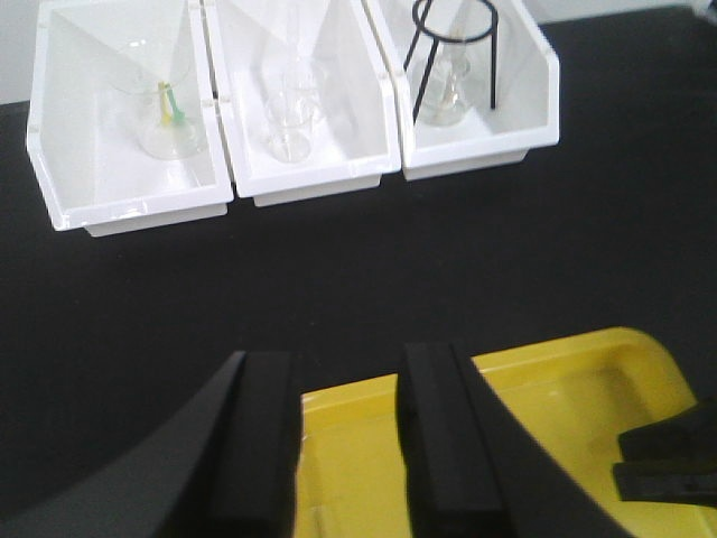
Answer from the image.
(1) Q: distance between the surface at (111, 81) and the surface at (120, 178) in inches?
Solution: Around 4.4 in.
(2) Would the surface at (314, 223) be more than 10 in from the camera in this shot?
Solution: Yes
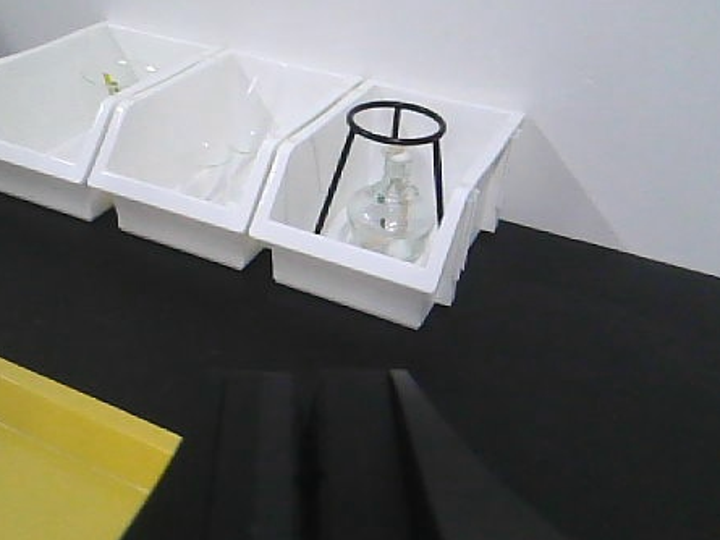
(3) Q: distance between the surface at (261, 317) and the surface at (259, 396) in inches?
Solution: Around 20.5 in.
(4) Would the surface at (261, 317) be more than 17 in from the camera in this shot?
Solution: Yes
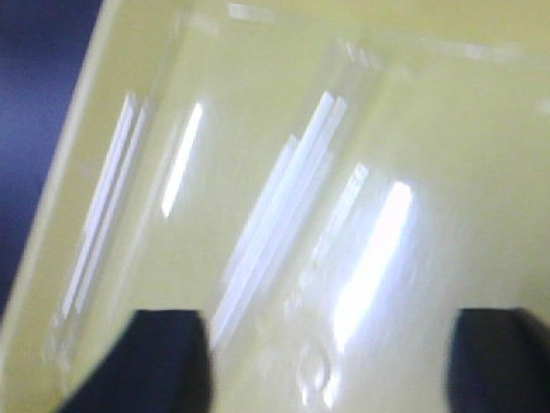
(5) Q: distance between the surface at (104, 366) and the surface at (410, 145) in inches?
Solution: Around 4.7 in.
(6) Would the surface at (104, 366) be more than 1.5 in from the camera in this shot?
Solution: Yes
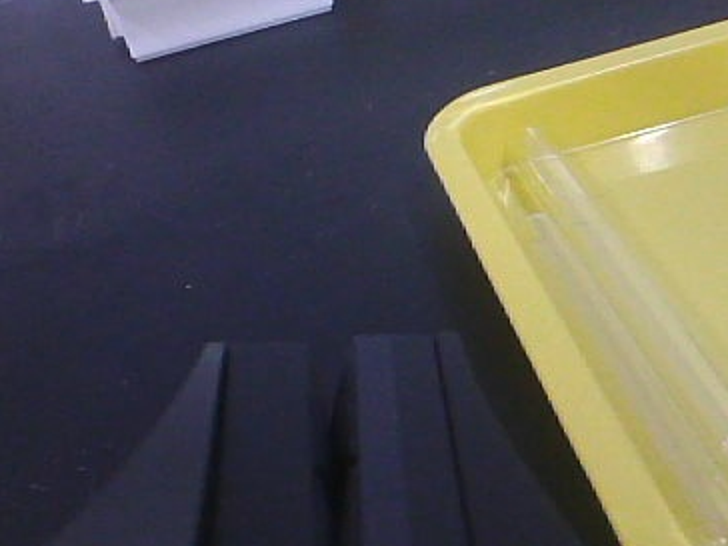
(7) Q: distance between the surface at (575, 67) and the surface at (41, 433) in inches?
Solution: Around 10.2 in.
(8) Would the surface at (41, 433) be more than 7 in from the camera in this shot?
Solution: Yes
